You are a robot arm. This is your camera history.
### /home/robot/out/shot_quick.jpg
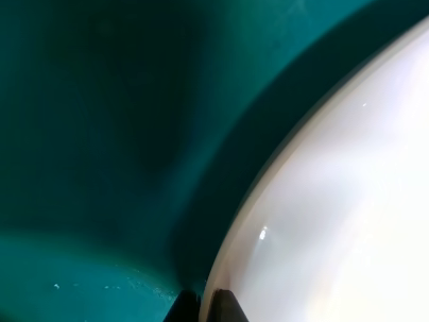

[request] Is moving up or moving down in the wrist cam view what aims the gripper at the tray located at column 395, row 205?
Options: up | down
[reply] up
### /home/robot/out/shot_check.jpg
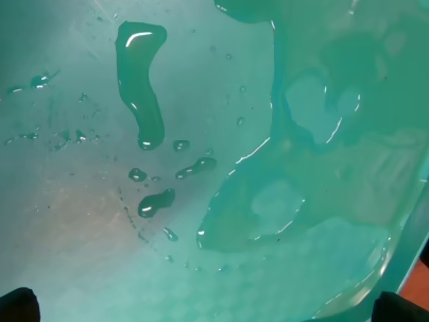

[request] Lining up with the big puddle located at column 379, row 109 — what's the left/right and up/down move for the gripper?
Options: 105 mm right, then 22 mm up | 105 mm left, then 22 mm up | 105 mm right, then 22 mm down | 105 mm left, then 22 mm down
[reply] 105 mm right, then 22 mm up
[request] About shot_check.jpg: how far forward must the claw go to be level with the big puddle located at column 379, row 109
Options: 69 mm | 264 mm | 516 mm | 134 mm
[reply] 134 mm
